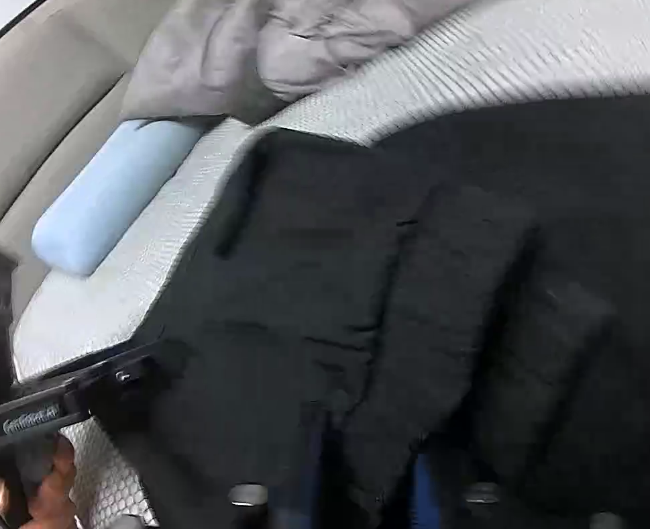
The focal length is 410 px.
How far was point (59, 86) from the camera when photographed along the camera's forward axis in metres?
1.045

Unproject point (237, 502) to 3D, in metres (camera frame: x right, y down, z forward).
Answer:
(-0.020, 0.050, 0.076)

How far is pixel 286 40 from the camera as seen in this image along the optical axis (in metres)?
0.531

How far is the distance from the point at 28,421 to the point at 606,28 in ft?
1.536

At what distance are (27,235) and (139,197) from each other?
0.547 metres

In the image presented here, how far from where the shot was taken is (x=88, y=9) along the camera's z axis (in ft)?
3.554

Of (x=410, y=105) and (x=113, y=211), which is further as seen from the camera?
(x=113, y=211)

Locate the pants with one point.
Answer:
(578, 269)

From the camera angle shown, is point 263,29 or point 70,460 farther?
point 263,29

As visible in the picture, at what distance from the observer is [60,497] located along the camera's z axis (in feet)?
0.565

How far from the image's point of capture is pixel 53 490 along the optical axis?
6.72 inches

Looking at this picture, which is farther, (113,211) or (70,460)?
(113,211)

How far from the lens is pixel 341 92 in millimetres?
466

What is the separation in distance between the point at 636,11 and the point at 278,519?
0.415 metres

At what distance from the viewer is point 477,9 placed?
40.7 cm

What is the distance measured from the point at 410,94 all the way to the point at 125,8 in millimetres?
1399

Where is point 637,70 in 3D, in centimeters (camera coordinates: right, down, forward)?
(19.6, -13.5, 18.7)

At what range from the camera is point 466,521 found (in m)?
0.067
